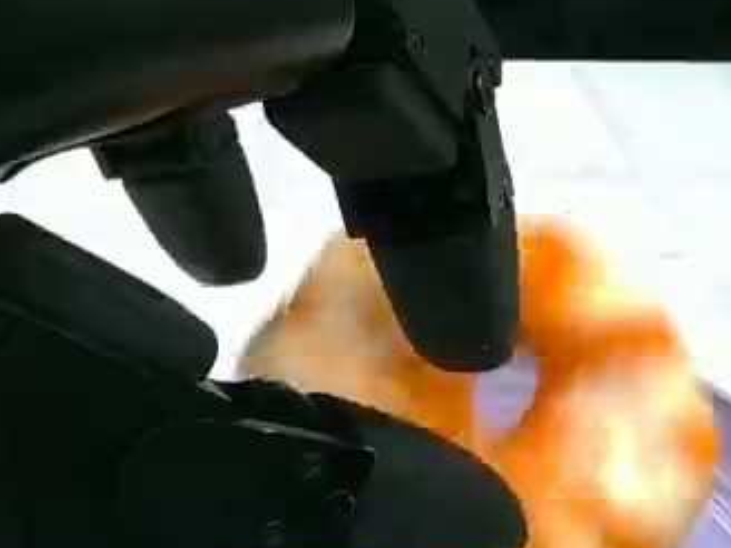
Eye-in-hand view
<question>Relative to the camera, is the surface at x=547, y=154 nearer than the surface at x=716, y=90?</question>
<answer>Yep.</answer>
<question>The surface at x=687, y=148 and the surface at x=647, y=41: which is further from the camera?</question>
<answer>surface at x=647, y=41</answer>
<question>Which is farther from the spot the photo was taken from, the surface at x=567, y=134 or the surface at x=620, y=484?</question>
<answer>surface at x=567, y=134</answer>
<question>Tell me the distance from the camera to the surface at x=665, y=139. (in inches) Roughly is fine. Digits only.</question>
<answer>18</answer>
